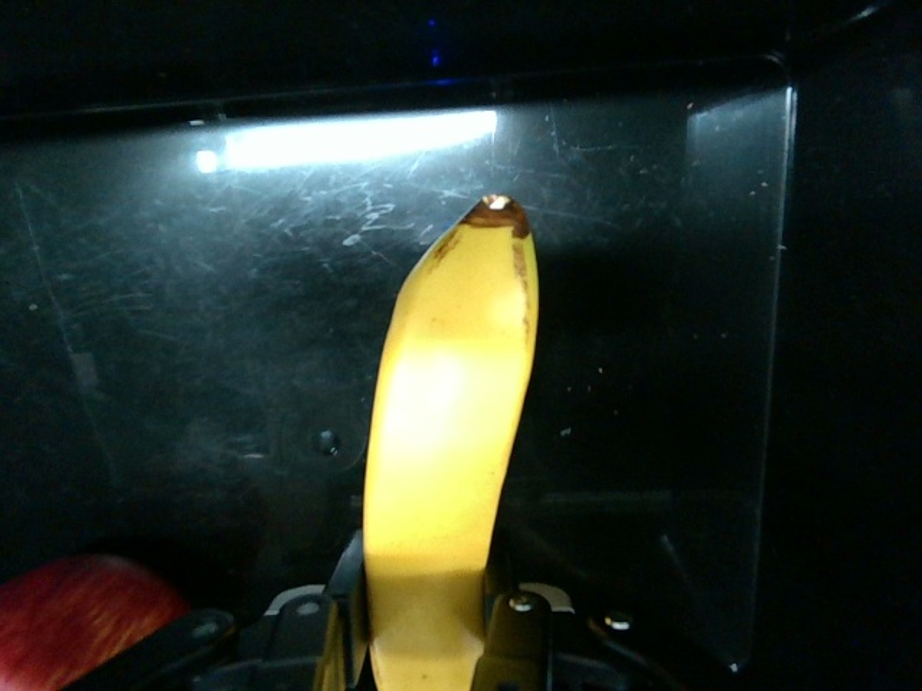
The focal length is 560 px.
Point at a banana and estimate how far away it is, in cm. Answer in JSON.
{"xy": [458, 346], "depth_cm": 12.1}
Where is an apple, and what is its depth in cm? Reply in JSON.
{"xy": [72, 612], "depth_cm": 16.5}
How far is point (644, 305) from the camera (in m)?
0.18
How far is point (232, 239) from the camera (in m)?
0.17
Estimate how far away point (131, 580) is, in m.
0.18
